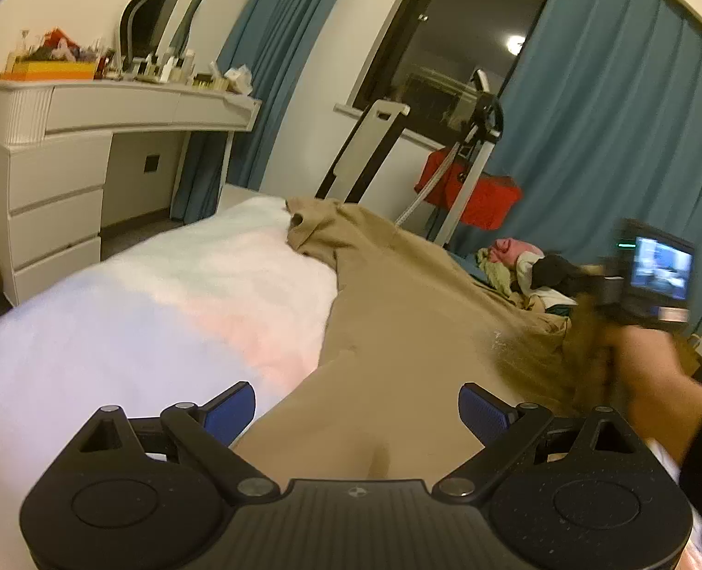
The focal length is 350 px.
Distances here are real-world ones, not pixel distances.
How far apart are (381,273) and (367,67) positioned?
1.44m

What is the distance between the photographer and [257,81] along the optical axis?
1.41m

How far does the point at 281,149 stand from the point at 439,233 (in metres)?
1.01

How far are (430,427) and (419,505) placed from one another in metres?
0.23

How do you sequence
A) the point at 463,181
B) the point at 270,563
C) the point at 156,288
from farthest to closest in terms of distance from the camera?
the point at 463,181, the point at 156,288, the point at 270,563

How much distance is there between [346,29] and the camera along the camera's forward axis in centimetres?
134.5

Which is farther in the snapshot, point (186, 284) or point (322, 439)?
point (186, 284)

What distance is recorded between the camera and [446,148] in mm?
1115

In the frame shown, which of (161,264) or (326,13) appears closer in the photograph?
(161,264)

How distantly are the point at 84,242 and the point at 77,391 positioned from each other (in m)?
0.94

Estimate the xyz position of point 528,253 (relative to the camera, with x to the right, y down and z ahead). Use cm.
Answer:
(68.9, -12.8, 120.1)

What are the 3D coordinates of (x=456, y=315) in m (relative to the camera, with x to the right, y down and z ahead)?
(0.137, 0.039, 0.430)

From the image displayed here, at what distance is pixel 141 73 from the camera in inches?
34.54

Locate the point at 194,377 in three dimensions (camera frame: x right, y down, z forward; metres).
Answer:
(-0.108, 0.062, 0.213)

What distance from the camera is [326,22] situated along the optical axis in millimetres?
1344

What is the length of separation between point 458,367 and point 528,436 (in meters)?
0.28

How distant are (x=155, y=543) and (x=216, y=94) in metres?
1.40

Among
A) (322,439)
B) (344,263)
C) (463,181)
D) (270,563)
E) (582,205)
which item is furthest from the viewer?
(582,205)

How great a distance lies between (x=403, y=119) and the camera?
38.95 inches

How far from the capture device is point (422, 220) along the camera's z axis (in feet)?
4.60

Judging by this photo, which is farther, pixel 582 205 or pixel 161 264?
pixel 582 205

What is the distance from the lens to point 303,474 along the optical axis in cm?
17.9

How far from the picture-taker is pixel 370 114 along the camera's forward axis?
1203 mm
